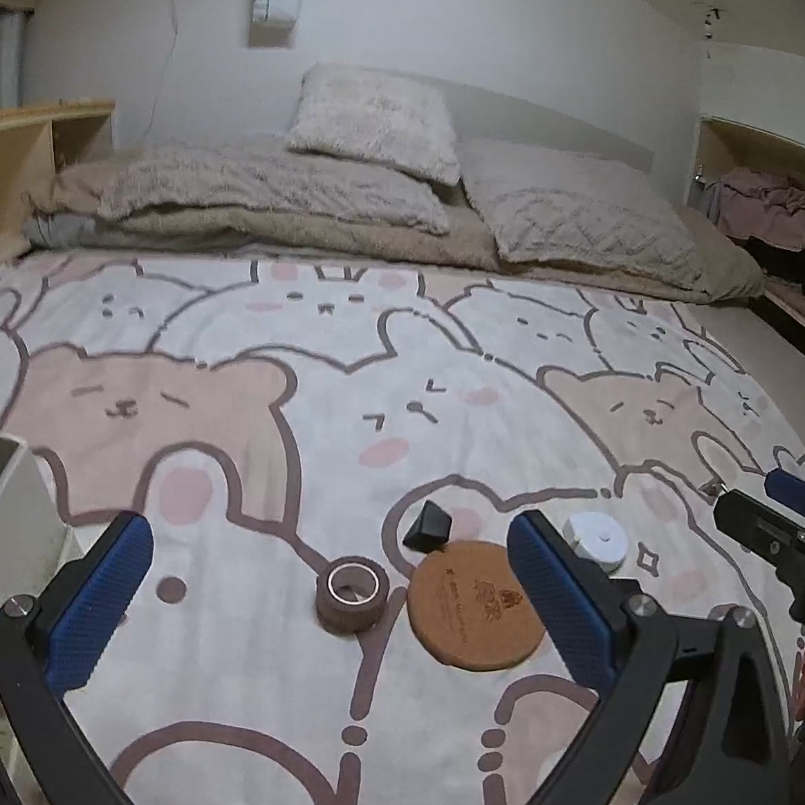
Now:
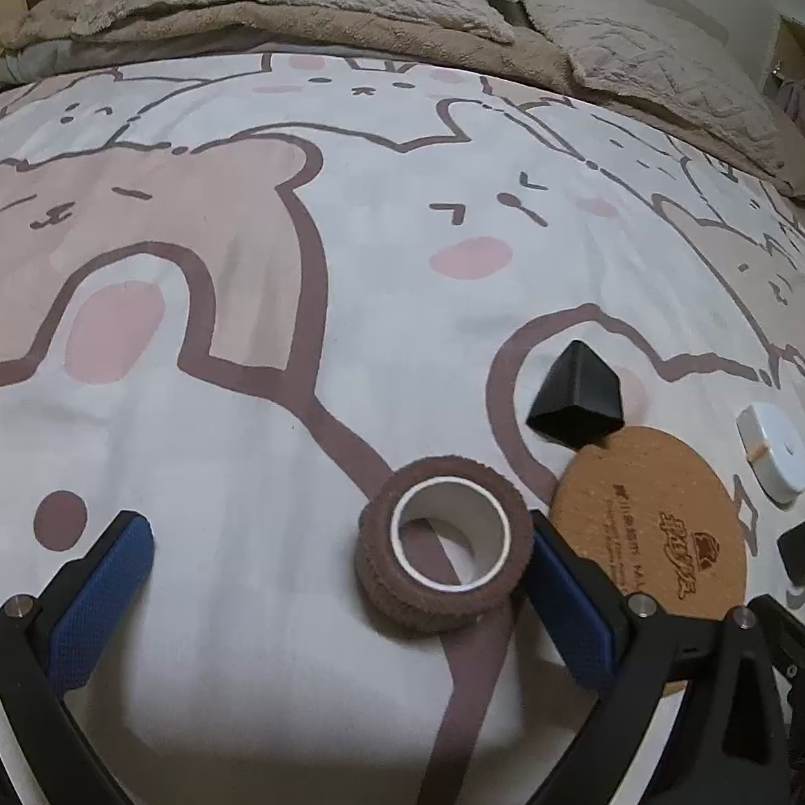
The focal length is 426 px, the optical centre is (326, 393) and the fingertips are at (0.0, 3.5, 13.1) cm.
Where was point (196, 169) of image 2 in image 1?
[216, 385]
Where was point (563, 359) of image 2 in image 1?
[420, 511]
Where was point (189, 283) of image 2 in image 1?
[224, 471]
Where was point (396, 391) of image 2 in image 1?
[336, 530]
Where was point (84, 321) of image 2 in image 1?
[165, 490]
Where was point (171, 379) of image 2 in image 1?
[223, 524]
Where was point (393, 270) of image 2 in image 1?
[337, 464]
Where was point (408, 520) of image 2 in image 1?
[340, 585]
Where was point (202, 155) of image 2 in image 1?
[218, 374]
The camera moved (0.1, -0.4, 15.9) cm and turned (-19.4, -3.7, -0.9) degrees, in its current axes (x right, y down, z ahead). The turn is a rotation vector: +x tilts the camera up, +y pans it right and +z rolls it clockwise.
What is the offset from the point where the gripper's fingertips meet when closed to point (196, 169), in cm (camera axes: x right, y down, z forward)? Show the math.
In image 1: (216, 385)
Lens distortion: too large to triangulate
Estimated depth ≈ 23.9 cm
Right of the camera ≈ -8.4 cm
Down from the camera ≈ -14.5 cm
Offset = (right, down, depth) - fingertips = (-8.4, -14.5, 23.9) - (0.0, 3.5, 13.1) = (-8.4, -18.0, 10.8) cm
If I closed now, would that point be between the fingertips? no
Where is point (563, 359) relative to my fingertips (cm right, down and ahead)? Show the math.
In image 1: (420, 511)
Lens distortion: too large to triangulate
Estimated depth ≈ 13.6 cm
Right of the camera ≈ 8.5 cm
Down from the camera ≈ -1.2 cm
Offset = (right, down, depth) - fingertips = (8.5, -1.2, 13.6) - (0.0, 3.5, 13.1) = (8.5, -4.7, 0.5) cm
If I closed now, would that point be between the fingertips? no
